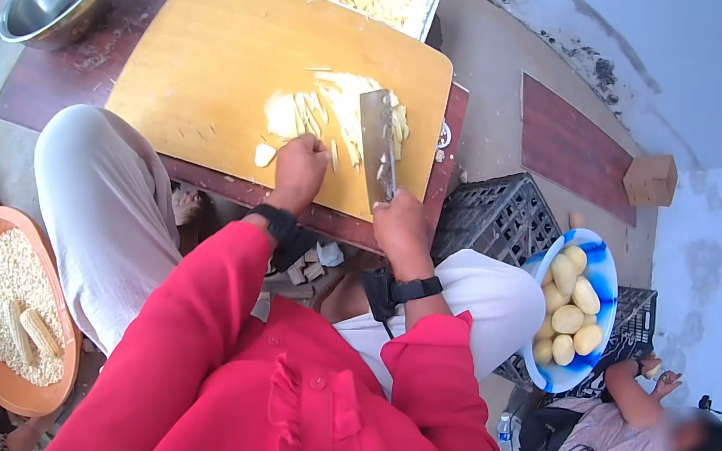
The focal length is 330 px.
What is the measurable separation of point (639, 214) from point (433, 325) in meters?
1.739

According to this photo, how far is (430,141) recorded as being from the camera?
60.9 cm

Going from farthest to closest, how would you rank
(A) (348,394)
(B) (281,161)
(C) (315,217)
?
(C) (315,217) > (B) (281,161) > (A) (348,394)

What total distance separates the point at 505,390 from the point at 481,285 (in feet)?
2.768

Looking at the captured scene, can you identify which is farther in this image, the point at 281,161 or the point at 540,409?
the point at 540,409

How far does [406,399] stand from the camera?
0.371 meters

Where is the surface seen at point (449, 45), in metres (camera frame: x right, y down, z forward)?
(0.298, -0.615, 0.977)

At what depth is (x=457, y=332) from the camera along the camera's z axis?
37.8cm

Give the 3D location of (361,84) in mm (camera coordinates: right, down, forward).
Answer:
(1, -253, 553)

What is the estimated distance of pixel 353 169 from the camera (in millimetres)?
553

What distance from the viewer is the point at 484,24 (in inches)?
40.39

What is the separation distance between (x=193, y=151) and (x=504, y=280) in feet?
1.686

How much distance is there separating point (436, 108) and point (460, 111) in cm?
7.3

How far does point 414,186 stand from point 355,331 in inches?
11.02

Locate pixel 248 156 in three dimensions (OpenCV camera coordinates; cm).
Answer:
(-17.9, -11.3, 50.3)

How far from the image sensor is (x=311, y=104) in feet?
1.763

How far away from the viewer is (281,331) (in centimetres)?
36.6

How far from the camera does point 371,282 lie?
1.418ft

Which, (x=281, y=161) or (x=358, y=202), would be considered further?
(x=358, y=202)

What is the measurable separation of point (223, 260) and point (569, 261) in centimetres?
69.2

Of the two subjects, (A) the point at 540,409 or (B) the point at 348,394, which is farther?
(A) the point at 540,409

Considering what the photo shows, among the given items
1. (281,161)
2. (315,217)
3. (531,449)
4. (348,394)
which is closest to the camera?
(348,394)

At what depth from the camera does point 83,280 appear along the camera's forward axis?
256 millimetres
